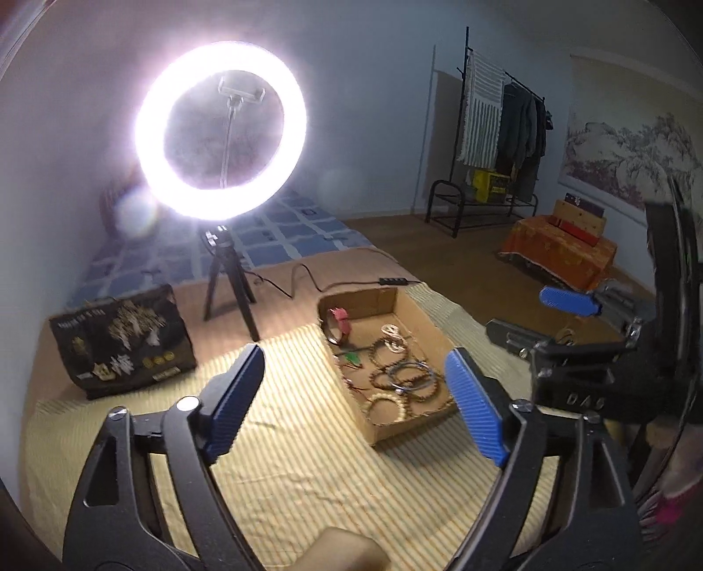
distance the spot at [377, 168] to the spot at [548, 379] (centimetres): 203.0
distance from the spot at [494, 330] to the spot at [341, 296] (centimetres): 33.8
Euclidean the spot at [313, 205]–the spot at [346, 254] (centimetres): 55.6
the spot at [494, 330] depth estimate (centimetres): 16.0
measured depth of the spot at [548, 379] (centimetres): 9.5
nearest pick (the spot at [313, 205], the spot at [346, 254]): spot at [346, 254]
